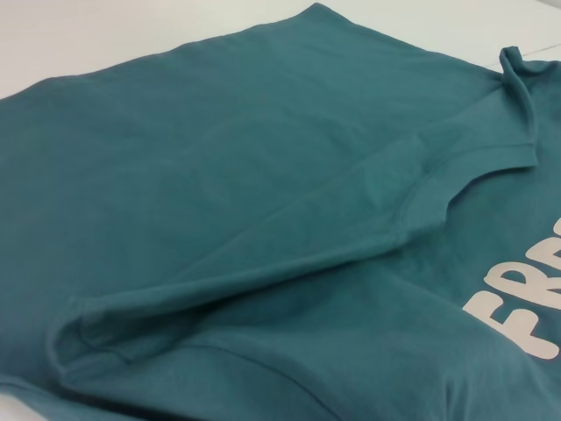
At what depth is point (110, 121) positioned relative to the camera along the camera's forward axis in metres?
0.402

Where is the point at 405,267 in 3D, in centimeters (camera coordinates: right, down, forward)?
(7.5, 3.0, 30.6)

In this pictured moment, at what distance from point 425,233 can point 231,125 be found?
173 millimetres

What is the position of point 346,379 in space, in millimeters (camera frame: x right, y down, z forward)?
(31, 71, 231)

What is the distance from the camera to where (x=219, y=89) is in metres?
0.462

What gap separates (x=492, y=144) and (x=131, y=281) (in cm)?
30.3

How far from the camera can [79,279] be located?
10.90 inches

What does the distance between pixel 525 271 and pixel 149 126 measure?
10.80 inches

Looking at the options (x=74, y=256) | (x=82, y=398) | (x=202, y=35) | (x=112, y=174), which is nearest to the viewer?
(x=82, y=398)

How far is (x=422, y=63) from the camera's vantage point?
0.549 m

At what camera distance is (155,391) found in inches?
8.75

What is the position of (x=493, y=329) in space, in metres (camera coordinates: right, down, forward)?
(0.109, 0.058, 0.269)

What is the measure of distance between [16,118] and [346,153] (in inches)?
9.57

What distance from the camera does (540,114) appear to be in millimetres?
477

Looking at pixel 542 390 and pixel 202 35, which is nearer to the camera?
pixel 542 390

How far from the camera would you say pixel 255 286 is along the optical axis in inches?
10.62

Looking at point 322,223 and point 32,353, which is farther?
point 322,223

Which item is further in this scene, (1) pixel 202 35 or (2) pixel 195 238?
(1) pixel 202 35

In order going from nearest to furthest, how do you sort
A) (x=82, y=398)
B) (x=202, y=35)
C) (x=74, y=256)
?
(x=82, y=398), (x=74, y=256), (x=202, y=35)

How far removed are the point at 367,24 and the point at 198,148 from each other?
34.6cm

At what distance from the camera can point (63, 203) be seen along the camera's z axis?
32.2 cm

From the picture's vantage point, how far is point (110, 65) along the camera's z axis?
0.479m

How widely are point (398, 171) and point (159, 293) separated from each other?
0.207 metres
